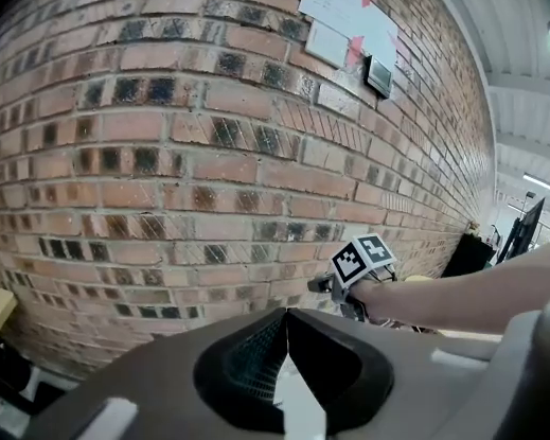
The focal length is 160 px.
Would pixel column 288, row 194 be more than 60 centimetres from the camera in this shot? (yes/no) no
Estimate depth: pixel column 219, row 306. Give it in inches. approximately 15.3 inches
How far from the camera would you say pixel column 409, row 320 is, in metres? approximately 0.157 metres
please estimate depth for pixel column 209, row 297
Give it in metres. approximately 0.367 metres
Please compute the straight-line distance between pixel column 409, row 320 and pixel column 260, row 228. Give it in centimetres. approximately 32.0 centimetres
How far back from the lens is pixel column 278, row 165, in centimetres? approximately 31.2 centimetres
